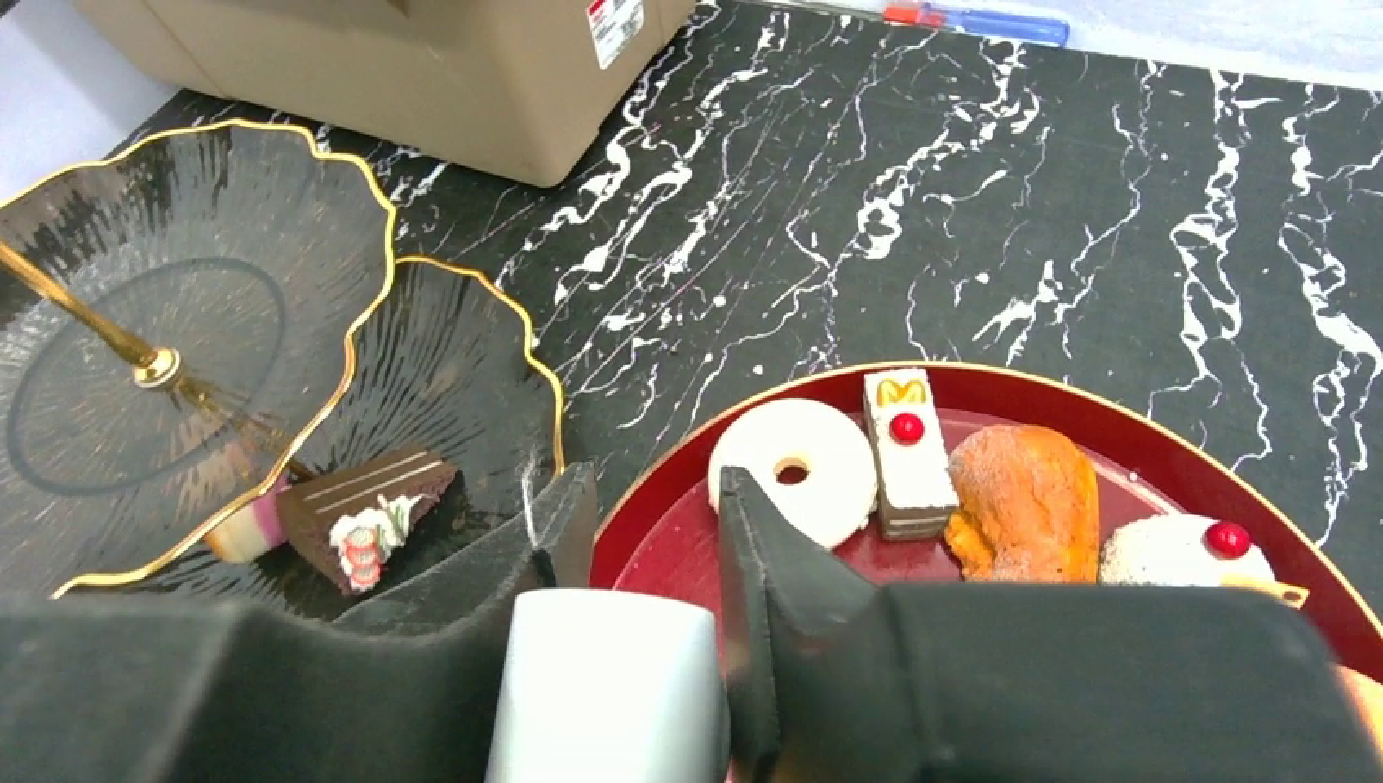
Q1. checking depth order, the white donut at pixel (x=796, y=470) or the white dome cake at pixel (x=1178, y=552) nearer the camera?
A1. the white dome cake

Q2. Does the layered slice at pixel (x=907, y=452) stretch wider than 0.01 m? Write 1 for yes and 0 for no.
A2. 1

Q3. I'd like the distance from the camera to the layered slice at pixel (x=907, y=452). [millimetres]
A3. 277 mm

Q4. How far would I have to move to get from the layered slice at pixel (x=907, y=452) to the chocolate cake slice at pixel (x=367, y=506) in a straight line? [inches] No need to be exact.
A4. 9 in

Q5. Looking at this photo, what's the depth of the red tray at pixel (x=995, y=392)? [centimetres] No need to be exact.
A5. 31 cm

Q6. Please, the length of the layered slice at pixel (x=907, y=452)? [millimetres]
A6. 69 mm

